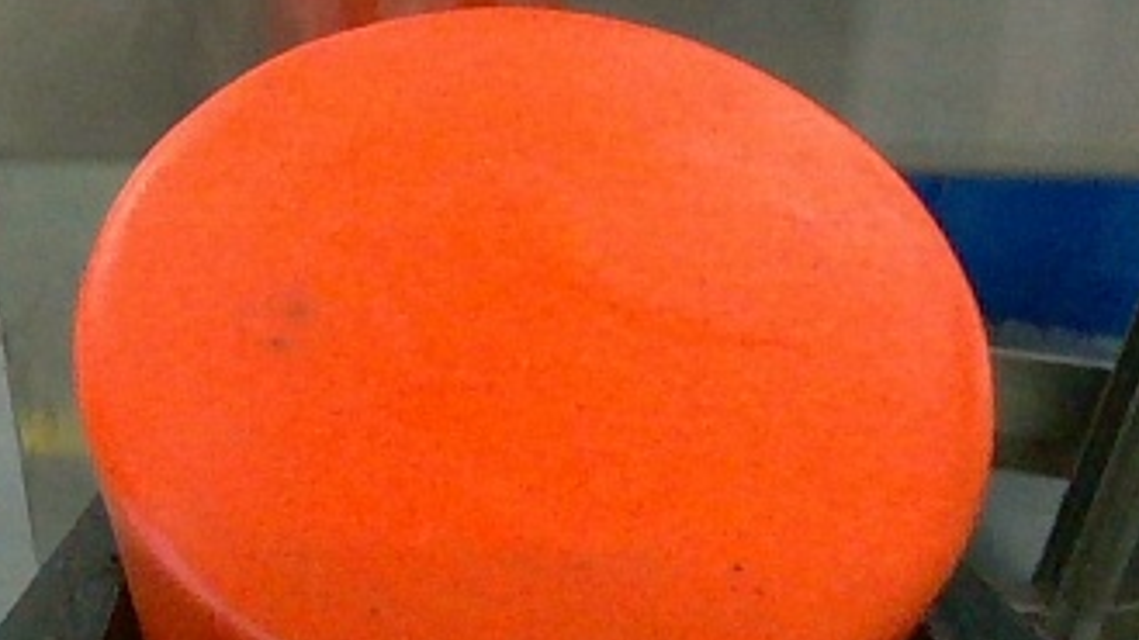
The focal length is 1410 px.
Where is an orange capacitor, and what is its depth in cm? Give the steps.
Pixel: (531, 496)
Opposite edges: (109, 508), (981, 508)
Span in pixels = 981 - 109 = 872 px
Physical span ≈ 4.1 cm
Depth = focal length × physical span / span in pixels = 1410 × 4.1 / 872 = 6.6 cm
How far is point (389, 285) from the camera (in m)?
0.07
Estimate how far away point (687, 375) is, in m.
0.07
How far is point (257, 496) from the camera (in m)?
0.06
